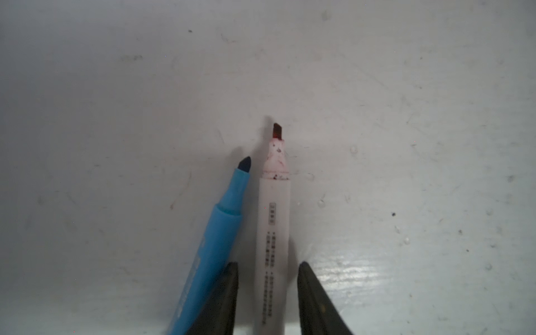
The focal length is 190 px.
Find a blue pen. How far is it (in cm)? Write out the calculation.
Pixel: (226, 217)
Edge pixels: (200, 242), (229, 253)
Span in the image = √((229 - 200)² + (253 - 242)²) = 31 px
Physical span ≈ 1.5 cm
Distance = focal length × physical span / span in the image = 190 × 1.5 / 31 = 9.2 cm
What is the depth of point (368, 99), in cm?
10.0
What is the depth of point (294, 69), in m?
0.099
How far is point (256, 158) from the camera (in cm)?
9.9
